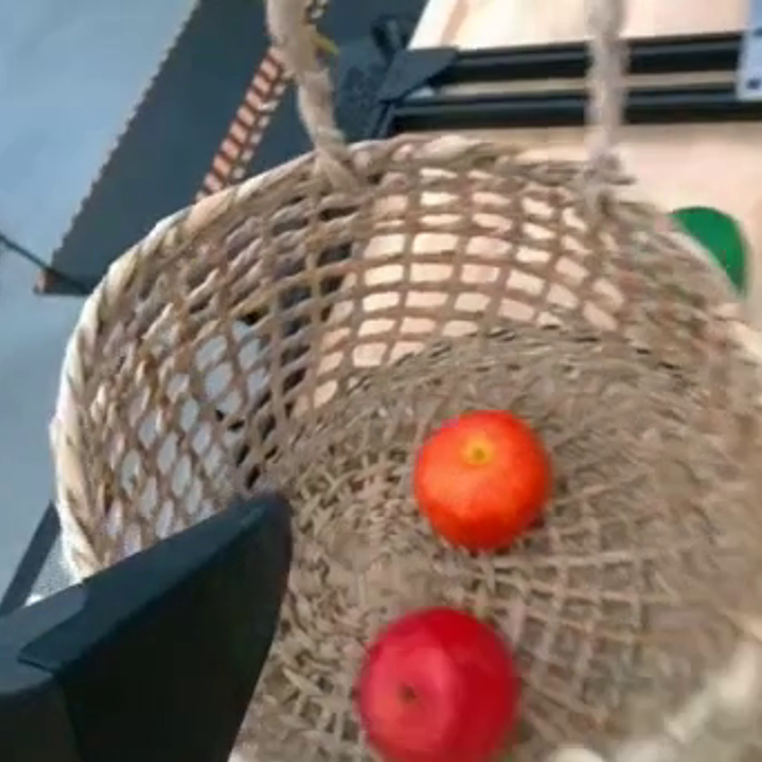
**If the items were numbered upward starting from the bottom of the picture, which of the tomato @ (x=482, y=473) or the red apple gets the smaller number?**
The red apple.

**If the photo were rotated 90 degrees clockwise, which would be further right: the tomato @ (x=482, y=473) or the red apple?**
The tomato.

